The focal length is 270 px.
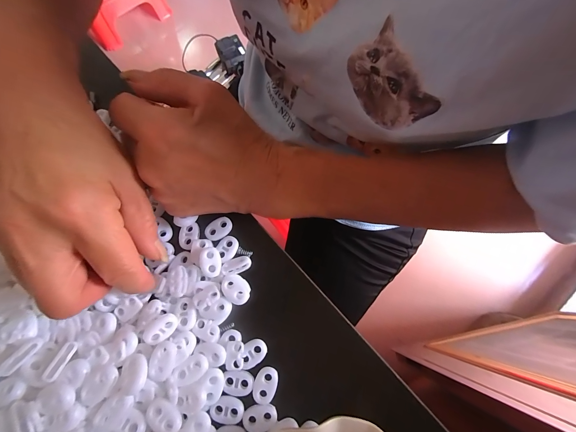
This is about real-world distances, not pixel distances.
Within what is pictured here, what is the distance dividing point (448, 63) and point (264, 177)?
0.12 metres

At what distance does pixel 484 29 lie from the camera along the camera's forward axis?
116 millimetres

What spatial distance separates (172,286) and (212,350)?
0.174 feet

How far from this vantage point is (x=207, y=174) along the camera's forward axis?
176 millimetres

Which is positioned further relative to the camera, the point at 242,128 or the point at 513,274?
the point at 513,274

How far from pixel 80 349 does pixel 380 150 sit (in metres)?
0.28

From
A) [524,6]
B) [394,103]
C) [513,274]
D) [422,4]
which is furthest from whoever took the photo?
[513,274]

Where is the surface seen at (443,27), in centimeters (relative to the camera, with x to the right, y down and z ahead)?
(7.3, -8.9, 12.7)

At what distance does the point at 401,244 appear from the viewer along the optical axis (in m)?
0.39

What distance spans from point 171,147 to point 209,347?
134 millimetres

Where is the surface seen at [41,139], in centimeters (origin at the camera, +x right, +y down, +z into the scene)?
(-12.5, -3.9, 13.7)

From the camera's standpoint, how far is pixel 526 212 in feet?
0.58

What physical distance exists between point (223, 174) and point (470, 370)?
2.053 ft

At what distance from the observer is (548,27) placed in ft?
0.36

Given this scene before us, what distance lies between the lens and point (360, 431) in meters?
0.16

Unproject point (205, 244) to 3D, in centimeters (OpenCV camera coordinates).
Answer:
(-6.5, 2.2, 21.1)

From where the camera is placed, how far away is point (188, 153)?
0.16 metres

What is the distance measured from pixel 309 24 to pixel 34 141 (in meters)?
0.17

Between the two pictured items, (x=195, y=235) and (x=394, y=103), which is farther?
(x=195, y=235)

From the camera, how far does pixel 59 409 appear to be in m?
0.15

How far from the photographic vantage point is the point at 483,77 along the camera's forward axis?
129 mm

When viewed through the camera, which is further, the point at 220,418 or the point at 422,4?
the point at 220,418

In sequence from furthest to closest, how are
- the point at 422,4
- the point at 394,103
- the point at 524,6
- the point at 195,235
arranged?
1. the point at 195,235
2. the point at 394,103
3. the point at 422,4
4. the point at 524,6
